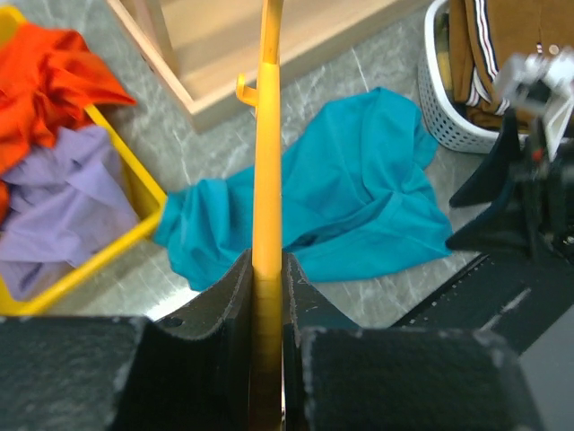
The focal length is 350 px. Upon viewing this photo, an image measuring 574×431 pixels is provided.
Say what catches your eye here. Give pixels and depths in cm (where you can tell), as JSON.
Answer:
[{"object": "hanger", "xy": [267, 135]}, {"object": "white basket", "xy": [448, 127], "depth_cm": 46.8}]

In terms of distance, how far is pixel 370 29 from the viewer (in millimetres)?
557

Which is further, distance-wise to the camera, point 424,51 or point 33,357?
point 424,51

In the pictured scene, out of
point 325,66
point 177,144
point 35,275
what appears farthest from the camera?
point 325,66

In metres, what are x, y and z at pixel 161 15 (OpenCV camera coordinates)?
(-0.146, -0.238, 0.410)

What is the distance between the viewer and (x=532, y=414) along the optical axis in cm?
2.9

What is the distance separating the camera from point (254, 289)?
0.384 feet

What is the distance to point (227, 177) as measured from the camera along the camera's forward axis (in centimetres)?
48.0

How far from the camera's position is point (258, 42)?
544 mm

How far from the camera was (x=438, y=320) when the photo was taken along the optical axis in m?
0.448

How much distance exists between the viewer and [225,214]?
37.5cm

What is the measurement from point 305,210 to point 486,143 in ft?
0.882

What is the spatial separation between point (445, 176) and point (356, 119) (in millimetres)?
160

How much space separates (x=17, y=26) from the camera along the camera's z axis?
1.493 feet

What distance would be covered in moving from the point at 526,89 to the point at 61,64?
485mm

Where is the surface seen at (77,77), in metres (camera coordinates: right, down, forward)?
(-0.248, -0.167, 0.414)

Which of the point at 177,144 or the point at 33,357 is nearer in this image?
the point at 33,357

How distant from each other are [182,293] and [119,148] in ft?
0.618
